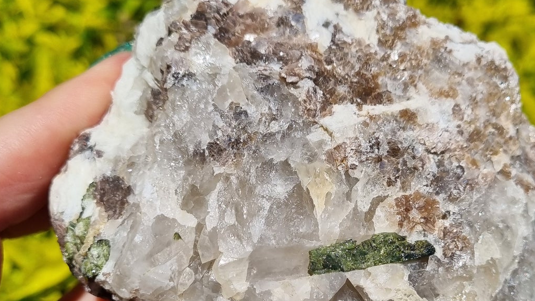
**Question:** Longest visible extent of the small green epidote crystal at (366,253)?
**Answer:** 0.023 m

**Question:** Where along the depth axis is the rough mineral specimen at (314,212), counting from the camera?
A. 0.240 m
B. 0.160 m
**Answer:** B

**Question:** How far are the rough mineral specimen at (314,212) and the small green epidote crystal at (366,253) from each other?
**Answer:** 0.013 m

